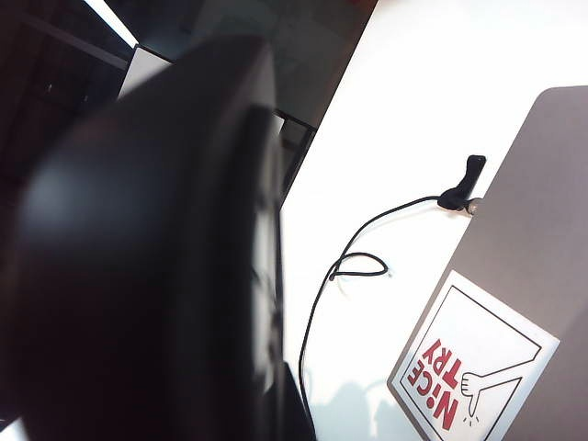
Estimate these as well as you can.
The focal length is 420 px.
In this image, the depth of the point at [488, 132] is roughly 336 mm.
The z-distance from the camera to the point at [558, 113] is 249 mm.
The z-distance from the camera to the point at [42, 123] is 3197 mm.
The depth of the point at [491, 249] is 257 mm.
Along the camera's viewing axis, the point at [315, 52] is 3154 mm out.
In terms of distance to the camera, between the point at [330, 328] and the point at [491, 222] the larger belongs to the point at [330, 328].
